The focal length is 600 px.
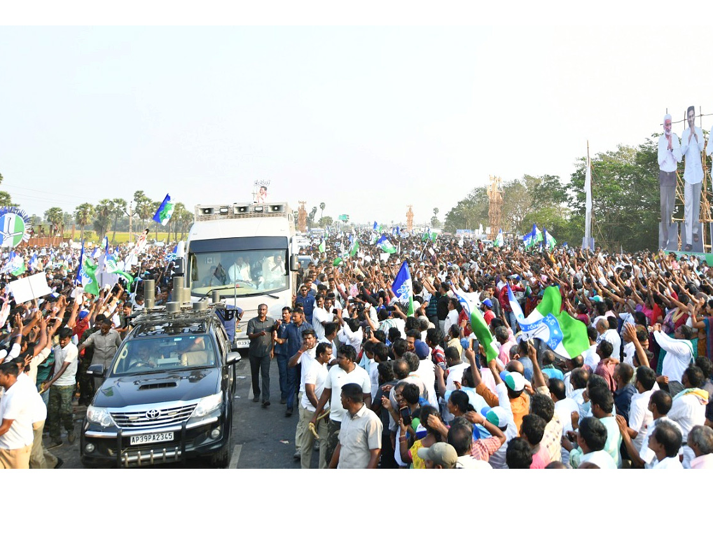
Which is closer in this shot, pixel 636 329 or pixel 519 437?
pixel 519 437

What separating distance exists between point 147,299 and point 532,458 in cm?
812

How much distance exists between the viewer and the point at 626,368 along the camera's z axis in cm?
544

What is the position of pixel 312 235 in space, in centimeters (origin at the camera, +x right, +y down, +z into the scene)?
(-452, -328, 6198)

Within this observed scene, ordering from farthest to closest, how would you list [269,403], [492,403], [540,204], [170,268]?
[540,204] > [170,268] > [269,403] > [492,403]

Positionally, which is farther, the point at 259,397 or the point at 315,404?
the point at 259,397

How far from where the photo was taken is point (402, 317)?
8.76 metres

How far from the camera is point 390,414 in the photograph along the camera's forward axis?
17.4 ft

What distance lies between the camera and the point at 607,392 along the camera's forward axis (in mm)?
4519

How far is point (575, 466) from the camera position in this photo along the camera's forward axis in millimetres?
4316

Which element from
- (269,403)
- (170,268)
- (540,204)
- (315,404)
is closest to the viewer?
(315,404)

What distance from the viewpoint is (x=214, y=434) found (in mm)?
6595

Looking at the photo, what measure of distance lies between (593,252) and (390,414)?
21.3 m

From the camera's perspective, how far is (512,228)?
247 ft

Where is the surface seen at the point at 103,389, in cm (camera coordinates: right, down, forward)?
(-288, 138, 686)

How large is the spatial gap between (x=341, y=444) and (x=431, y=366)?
1757 mm

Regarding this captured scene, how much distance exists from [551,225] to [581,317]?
44.1 meters

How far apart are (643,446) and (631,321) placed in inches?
172

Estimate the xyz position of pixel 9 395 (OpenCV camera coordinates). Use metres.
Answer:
(-3.20, 1.18, 5.56)

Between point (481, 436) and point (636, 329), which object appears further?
point (636, 329)

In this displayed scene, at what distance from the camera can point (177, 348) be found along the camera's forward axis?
7.68 m

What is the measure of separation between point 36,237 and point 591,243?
5726 cm

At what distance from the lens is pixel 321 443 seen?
6321mm
